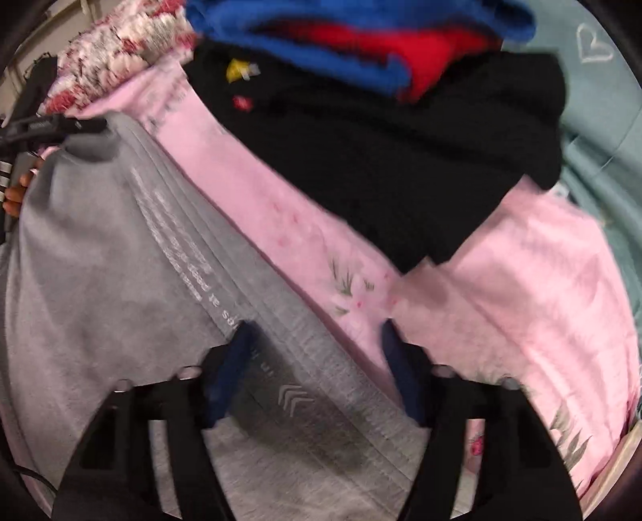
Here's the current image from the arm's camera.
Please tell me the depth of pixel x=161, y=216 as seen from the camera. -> About 15.1 centimetres.
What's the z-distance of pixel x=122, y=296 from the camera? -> I'd say 13.1 centimetres.
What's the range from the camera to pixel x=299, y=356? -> Roughly 12.1 centimetres.
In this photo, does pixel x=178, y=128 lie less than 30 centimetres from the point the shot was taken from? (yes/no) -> Yes.
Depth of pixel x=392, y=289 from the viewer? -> 13.1 centimetres from the camera.
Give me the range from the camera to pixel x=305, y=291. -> 13.3 centimetres, roughly.
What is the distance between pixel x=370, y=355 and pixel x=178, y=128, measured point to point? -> I get 24.8 centimetres.
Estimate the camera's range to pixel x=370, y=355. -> Depth: 12.0 centimetres.
